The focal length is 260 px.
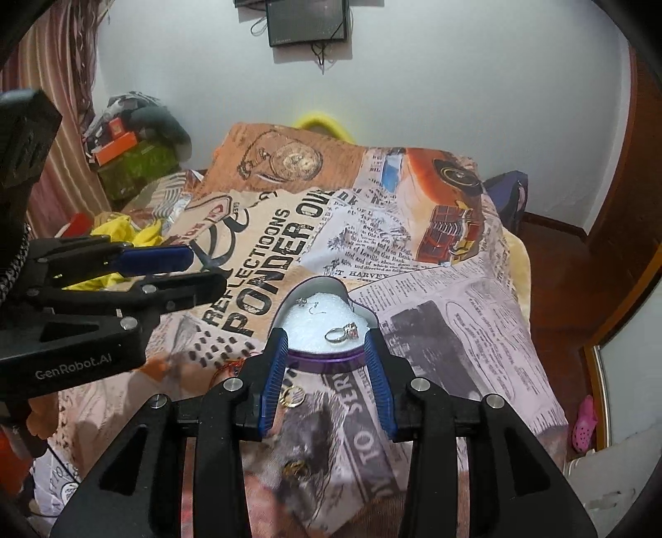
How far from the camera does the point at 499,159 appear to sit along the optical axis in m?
1.13

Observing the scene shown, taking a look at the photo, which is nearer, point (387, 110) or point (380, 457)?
point (380, 457)

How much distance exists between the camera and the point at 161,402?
6.0 centimetres

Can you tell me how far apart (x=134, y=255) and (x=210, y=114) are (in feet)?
5.38

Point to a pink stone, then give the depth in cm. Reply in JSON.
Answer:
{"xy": [343, 333], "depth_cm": 22.8}

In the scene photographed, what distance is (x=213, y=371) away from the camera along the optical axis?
0.735 ft

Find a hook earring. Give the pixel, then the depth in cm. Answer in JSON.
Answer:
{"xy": [307, 303], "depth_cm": 26.8}

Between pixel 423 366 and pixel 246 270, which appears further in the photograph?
pixel 246 270

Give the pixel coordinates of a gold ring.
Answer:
[291, 396]

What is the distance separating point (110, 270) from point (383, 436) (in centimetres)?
22.7

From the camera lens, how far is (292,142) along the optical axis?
0.62 meters

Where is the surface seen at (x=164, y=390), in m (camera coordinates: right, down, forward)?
(-0.147, 0.108, 0.185)

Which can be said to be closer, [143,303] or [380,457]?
[143,303]

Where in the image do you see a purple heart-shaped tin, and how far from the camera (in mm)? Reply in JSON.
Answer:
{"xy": [331, 359], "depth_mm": 208}

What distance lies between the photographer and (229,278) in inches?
12.72

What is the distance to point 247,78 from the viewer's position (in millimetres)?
1101

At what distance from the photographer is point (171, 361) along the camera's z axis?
0.21 meters

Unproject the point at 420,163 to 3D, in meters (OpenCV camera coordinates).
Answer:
(0.269, -0.301, 0.619)

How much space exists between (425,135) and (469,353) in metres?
1.35

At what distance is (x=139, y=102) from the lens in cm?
105.7

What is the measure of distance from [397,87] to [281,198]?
112.8 cm

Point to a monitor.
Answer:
(306, 20)
